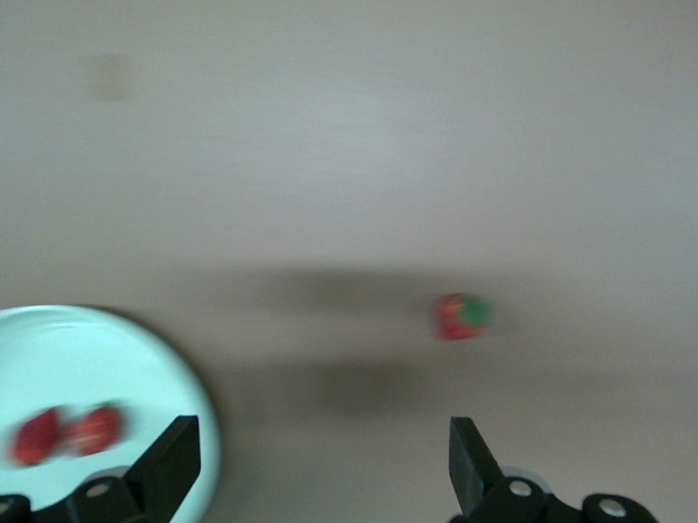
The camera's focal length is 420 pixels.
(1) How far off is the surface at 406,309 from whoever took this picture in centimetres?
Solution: 30.0 cm
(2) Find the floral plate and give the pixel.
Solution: not found
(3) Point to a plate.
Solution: 131,360
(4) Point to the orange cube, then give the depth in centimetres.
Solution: not visible
